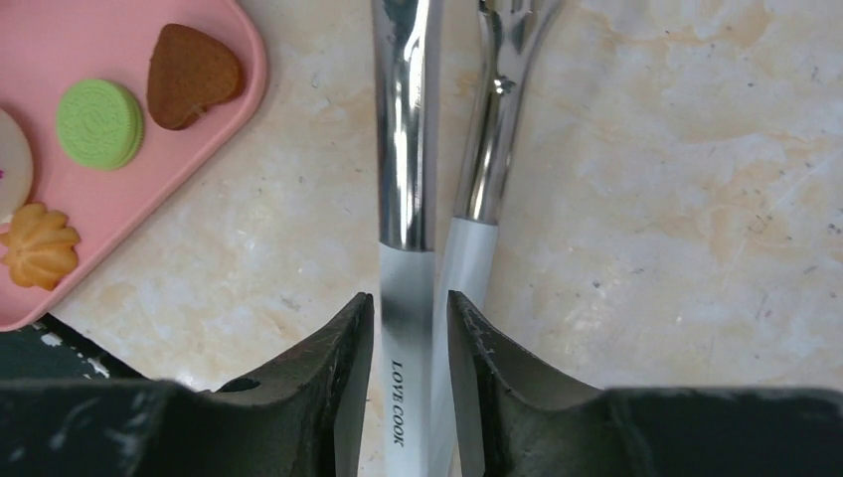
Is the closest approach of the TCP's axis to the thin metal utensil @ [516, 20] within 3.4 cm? No.
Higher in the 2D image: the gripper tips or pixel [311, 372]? The gripper tips are higher in the 2D image.
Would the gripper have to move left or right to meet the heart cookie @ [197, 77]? Measured against the claw, the heart cookie @ [197, 77] lies left.
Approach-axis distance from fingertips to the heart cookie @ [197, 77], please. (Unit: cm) In the pointing direction, the distance still to close between the jaws and the heart cookie @ [197, 77] is 10.6 cm.
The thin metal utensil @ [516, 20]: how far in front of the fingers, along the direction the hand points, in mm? The fingertips would draw even with the thin metal utensil @ [516, 20] after a forward move of 112 mm.
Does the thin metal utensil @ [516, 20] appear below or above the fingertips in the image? In the image, the thin metal utensil @ [516, 20] is above the fingertips.
